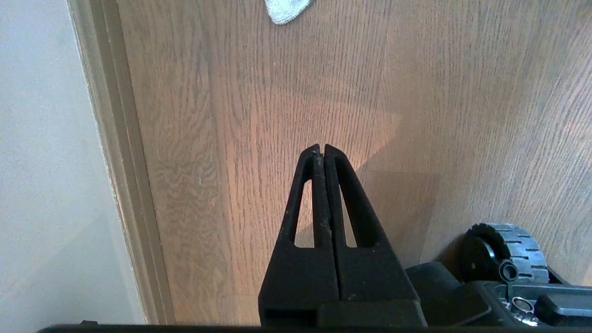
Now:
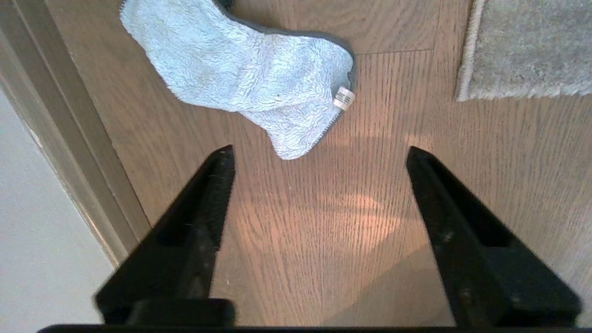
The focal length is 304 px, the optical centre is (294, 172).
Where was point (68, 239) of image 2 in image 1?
[62, 46]
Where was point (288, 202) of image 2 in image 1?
[271, 81]
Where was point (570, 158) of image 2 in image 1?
[504, 52]
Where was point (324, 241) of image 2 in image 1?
[299, 131]
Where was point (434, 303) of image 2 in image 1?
[397, 217]
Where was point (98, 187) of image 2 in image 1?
[97, 21]
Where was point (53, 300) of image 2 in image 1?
[39, 88]
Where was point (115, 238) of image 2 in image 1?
[102, 80]
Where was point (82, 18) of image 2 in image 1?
out of view
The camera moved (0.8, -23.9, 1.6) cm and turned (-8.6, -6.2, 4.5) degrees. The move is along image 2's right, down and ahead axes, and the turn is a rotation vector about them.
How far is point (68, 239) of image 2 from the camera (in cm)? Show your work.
Same point in image 1: (62, 46)
Lens distortion: small
Corrected for the turn = (62, 46) rotated by (8.6, 6.2, -4.5) degrees = (86, 19)
Shift in y = 19 - 239 = -220 px
Pixels from centre = 19 - 172 = -153 px
Depth = (focal length * move down - pixels from centre * move ahead) / shift = (304 * (-23.9) - (-153) * 1.6) / (-220) = (-7265.6 - (-244.8)) / (-220) = -7020.8 / (-220) = 31.9 cm
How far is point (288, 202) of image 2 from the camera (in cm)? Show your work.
Same point in image 1: (271, 81)
Lens distortion: small
Corrected for the turn = (271, 81) rotated by (8.6, 6.2, -4.5) degrees = (294, 30)
Shift in y = 30 - 202 = -172 px
Pixels from centre = 30 - 172 = -142 px
Depth = (focal length * move down - pixels from centre * move ahead) / shift = (304 * (-23.9) - (-142) * 1.6) / (-172) = (-7265.6 - (-227.2)) / (-172) = -7038.4 / (-172) = 40.9 cm
